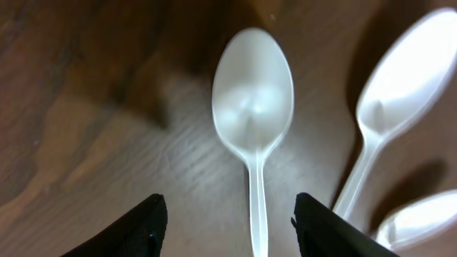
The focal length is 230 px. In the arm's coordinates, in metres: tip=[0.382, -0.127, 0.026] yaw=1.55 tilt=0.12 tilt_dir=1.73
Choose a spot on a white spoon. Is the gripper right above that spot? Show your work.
White spoon: at (408, 81)
Spot straight below the gripper: (218, 163)
Error right in the picture ~ 0.096 m
Error up in the picture ~ 0.045 m
Picture right, in the arm's axes = (cos(yaw), sin(yaw)) = (cos(1.55), sin(1.55)) = (0.021, 1.000)
Picture up, in the arm's axes = (-sin(yaw), cos(yaw)) = (-1.000, 0.021)
Move = error right * picture right + error up * picture up = 0.096 * (0.021, 1.000) + 0.045 * (-1.000, 0.021) = (-0.043, 0.097) m
New position = tip + move = (0.382, -0.127) + (-0.043, 0.097) = (0.339, -0.030) m
Length of the move = sqrt((-0.043)**2 + 0.097**2) = 0.106 m
Lined up (within 0.02 m)? 0.106 >= 0.02, so no
